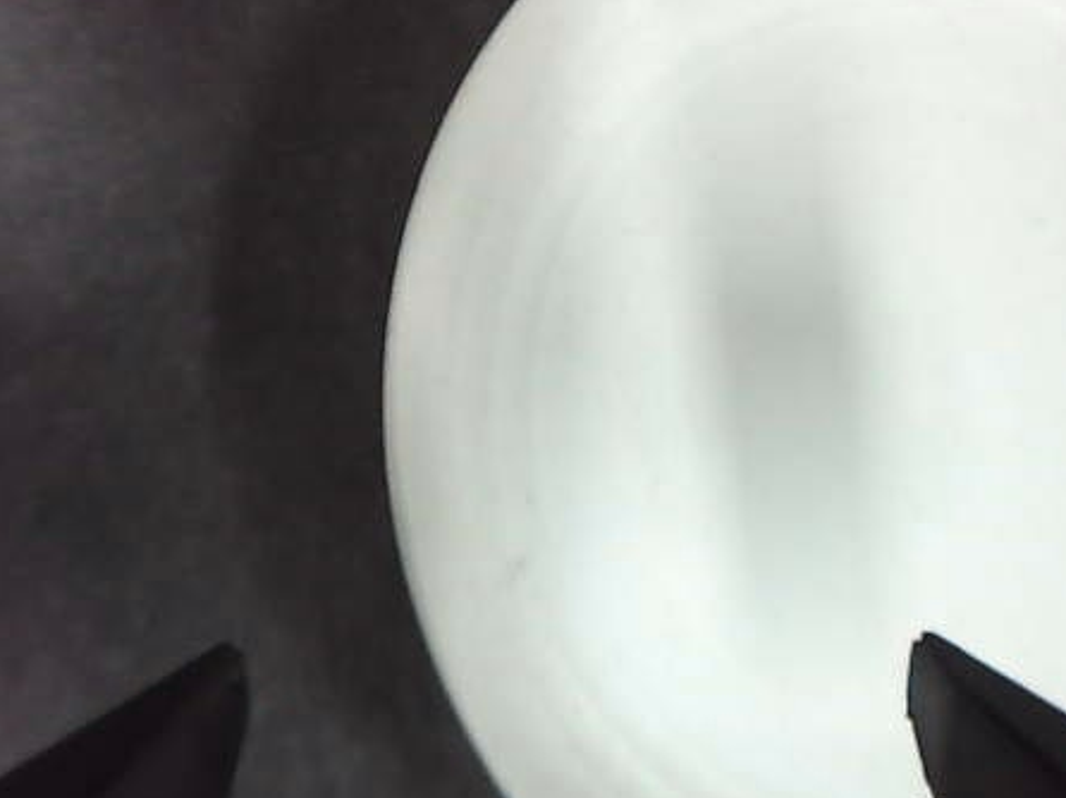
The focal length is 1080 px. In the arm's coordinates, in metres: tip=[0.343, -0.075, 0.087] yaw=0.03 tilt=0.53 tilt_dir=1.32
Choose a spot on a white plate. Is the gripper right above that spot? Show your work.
White plate: at (864, 283)
Spot straight below the gripper: (538, 642)
Offset right in the image ≈ 0.060 m
Offset up in the image ≈ 0.063 m
Image right, in the arm's axes = (cos(yaw), sin(yaw)) = (cos(0.03), sin(0.03)) = (1.000, 0.030)
Image up, in the arm's axes = (-sin(yaw), cos(yaw)) = (-0.030, 1.000)
Move = offset right · image right + offset up · image up = 0.060 · (1.000, 0.030) + 0.063 · (-0.030, 1.000) = (0.058, 0.065) m
New position = tip + move = (0.343, -0.075) + (0.058, 0.065) = (0.401, -0.010) m
Length of the move = √(0.058² + 0.065²) = 0.087 m
Lined up (within 0.02 m)? 0.087 ≥ 0.02, so no
